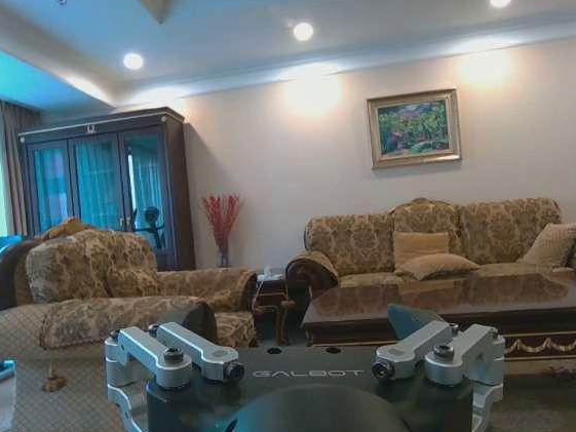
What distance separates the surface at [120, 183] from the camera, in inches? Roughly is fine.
Approximately 149 inches
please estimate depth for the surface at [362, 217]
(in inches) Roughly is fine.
Approximately 143 inches
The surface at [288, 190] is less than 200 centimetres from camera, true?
No
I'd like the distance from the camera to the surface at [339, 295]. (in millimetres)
Approximately 2302 millimetres
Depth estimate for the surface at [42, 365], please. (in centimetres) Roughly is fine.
Approximately 174 centimetres
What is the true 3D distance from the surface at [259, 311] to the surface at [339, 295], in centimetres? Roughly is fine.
Approximately 64 centimetres
